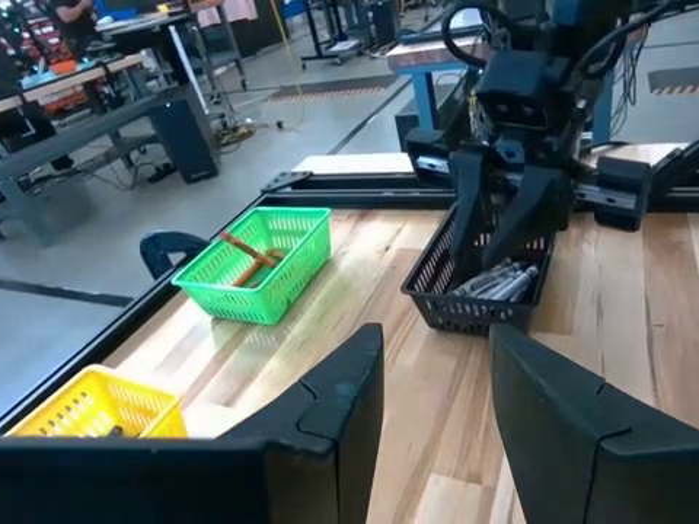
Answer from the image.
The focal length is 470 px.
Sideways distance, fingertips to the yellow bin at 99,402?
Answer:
257 mm left.
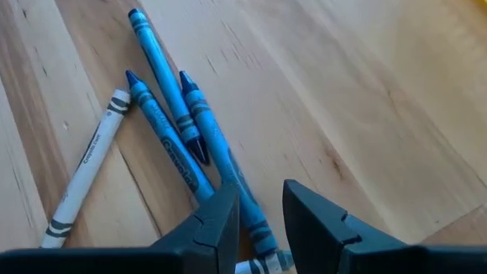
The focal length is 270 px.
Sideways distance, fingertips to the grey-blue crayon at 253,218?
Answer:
5 mm left.
